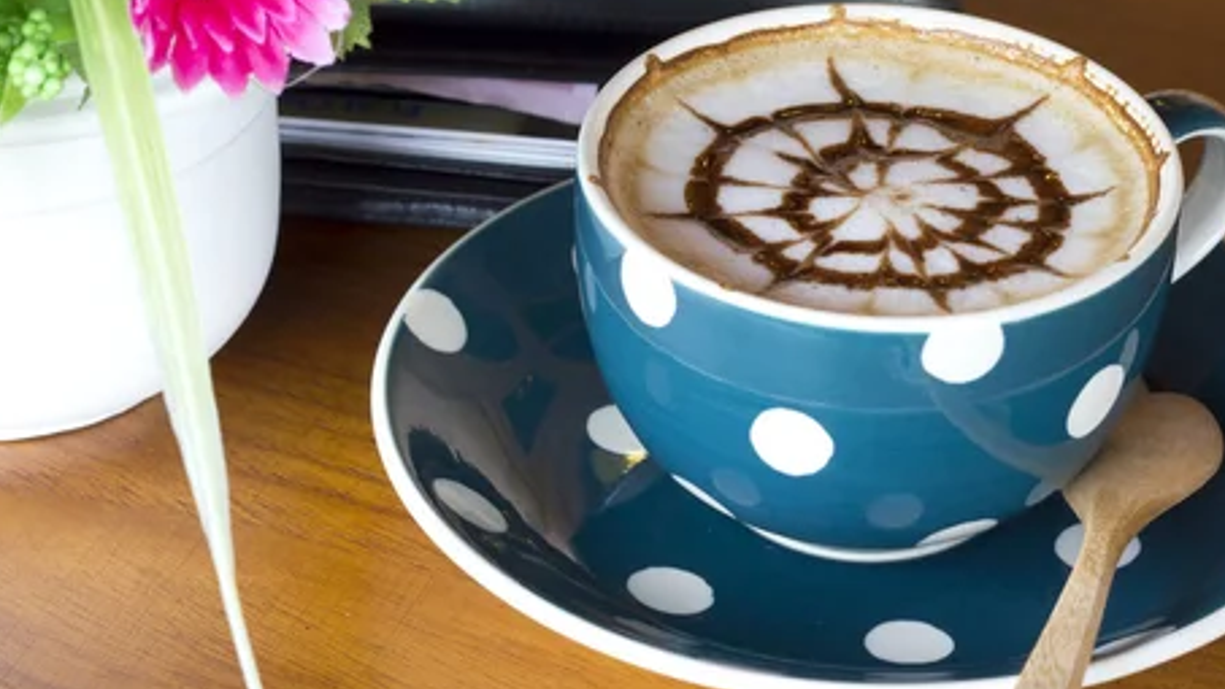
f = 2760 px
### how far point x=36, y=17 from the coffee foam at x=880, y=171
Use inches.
5.6

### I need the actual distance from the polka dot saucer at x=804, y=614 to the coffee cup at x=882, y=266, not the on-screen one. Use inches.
2.3

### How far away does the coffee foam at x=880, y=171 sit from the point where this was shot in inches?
18.2

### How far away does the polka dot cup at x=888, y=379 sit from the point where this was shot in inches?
16.6

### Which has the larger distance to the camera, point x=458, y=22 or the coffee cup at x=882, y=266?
point x=458, y=22

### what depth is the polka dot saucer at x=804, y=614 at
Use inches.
17.7

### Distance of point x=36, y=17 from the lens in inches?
15.9

